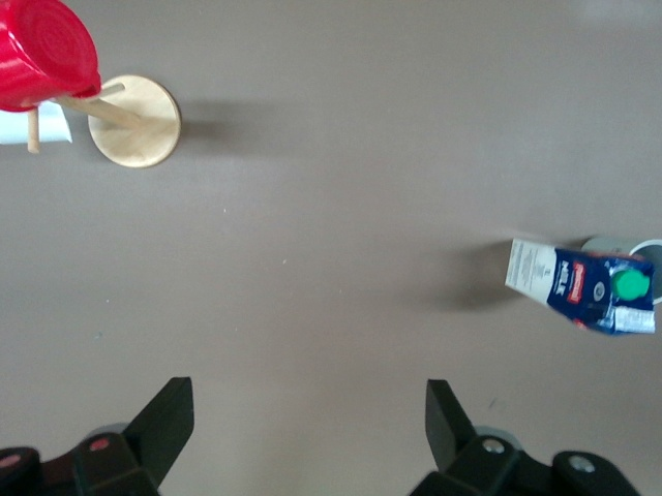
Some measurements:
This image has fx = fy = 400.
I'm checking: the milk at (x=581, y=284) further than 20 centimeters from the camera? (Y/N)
Y
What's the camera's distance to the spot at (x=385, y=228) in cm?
About 59.4 centimeters
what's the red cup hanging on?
a wooden stand with pegs
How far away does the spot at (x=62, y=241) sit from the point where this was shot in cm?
About 58.7 centimeters
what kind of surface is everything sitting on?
a plain, smooth grey surface
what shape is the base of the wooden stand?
round, a flat disc
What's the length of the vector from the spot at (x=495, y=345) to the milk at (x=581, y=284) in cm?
About 20.8 centimeters
